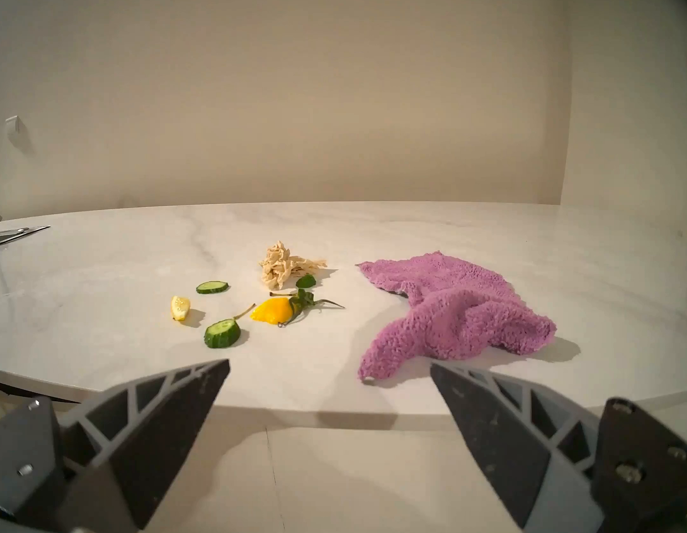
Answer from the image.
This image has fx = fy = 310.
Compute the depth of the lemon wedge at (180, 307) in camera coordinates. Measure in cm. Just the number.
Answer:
24.2
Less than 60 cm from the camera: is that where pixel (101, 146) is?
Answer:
No.
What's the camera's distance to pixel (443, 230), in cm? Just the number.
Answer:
55.7
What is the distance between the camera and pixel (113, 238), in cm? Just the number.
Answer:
53.2
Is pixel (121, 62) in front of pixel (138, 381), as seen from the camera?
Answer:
No.
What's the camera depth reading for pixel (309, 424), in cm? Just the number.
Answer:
15.1
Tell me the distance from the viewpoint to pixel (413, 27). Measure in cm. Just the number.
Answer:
93.0
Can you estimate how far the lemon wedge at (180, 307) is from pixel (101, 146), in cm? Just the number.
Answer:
118.0
